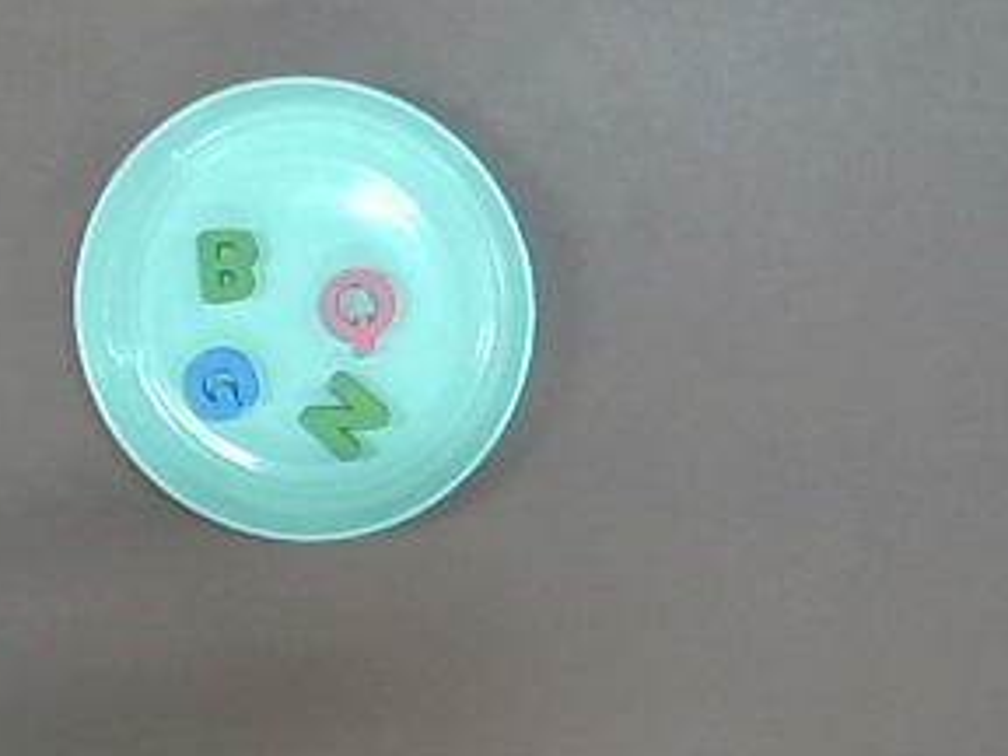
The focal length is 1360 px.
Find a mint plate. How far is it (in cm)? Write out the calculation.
Pixel: (379, 176)
Edges: (304, 78), (304, 540)
Size in pixels = 540 - 78 = 462 px
True size ~ 19.8 cm
Distance = focal length * true size / size in pixels = 1360 * 19.8 / 462 = 58.3 cm
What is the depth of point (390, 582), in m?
0.628
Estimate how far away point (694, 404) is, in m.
0.611
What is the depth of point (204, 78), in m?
0.588
